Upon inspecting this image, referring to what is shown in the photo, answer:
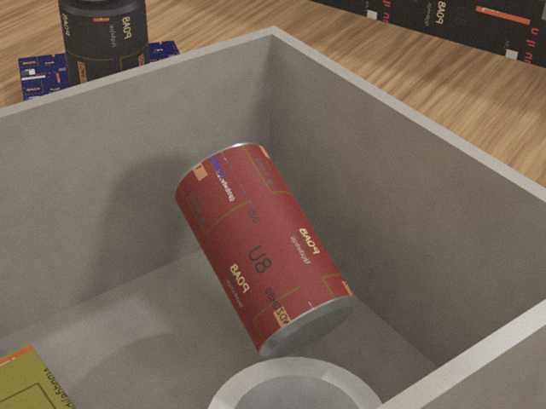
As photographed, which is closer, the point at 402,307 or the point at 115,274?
the point at 402,307

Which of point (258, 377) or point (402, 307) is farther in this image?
point (402, 307)

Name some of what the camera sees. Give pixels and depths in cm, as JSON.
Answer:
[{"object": "can", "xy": [263, 250], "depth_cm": 45.6}]

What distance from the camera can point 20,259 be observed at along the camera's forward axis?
20.53 inches

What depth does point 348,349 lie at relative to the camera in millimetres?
547

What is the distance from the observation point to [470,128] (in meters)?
0.78

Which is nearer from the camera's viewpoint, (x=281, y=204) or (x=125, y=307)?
(x=281, y=204)

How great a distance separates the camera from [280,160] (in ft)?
1.99

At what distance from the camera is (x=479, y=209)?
1.477 feet

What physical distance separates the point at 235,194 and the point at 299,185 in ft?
0.44

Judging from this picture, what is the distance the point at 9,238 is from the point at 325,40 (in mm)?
526

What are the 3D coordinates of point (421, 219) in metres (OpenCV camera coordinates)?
(0.092, 0.009, 0.495)

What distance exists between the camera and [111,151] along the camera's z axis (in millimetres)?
522

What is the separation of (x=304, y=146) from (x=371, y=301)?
0.12 meters

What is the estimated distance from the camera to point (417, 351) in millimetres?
547

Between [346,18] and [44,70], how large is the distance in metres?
0.38

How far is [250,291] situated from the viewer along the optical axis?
1.492 ft

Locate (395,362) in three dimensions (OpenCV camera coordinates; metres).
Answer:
(0.083, 0.107, 0.539)
